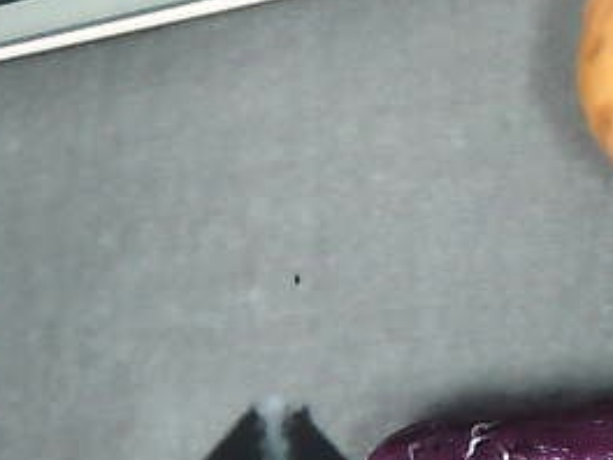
Operator: Depth reading at the spot at pixel <110, 29>?
Robot: 21.4 inches
Operator: What is the Euclidean distance between the spot at pixel <110, 29> and the spot at pixel <583, 168>?
Robot: 10.0 inches
Operator: Is the spot at pixel <583, 168> in front of the spot at pixel <270, 166>, as seen from the camera? (yes/no)
Robot: yes
